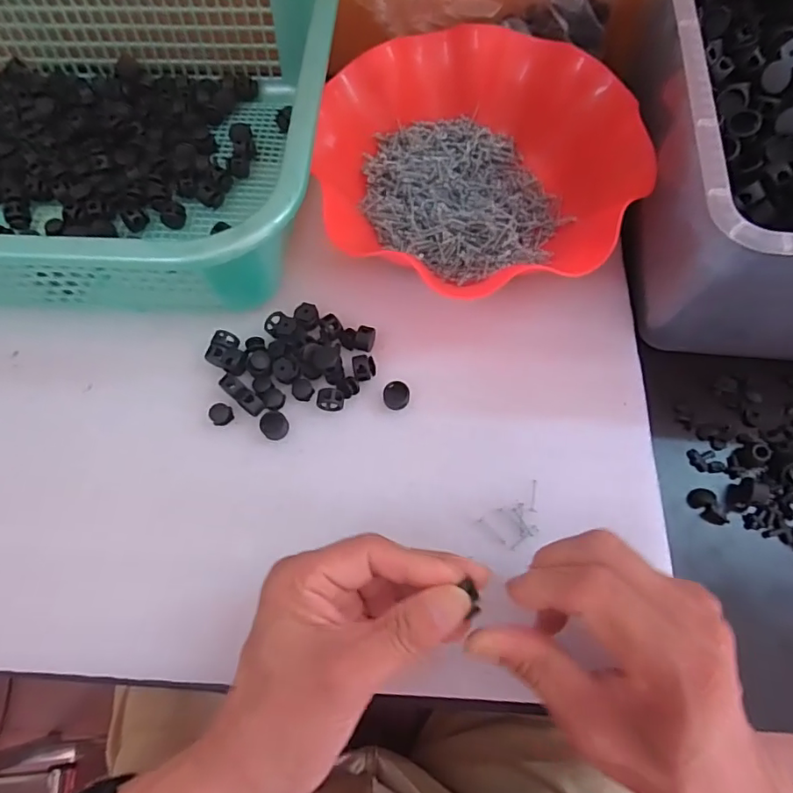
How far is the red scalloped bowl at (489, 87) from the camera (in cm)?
37.0
